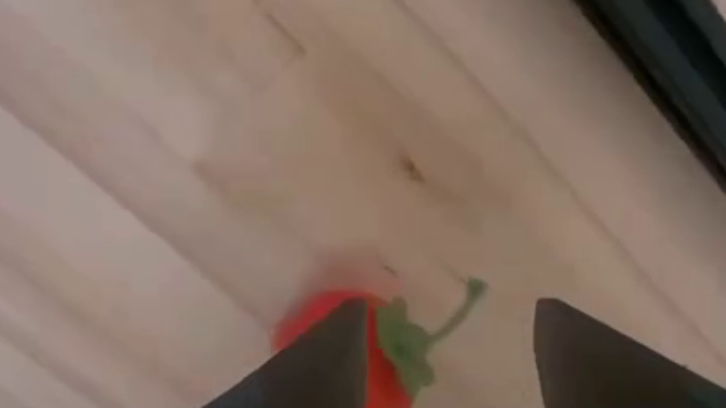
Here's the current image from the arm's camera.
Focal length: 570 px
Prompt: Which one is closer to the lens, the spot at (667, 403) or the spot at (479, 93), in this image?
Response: The spot at (667, 403) is in front.

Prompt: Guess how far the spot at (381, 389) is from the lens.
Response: Approximately 0.162 m.

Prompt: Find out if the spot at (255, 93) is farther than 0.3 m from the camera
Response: No

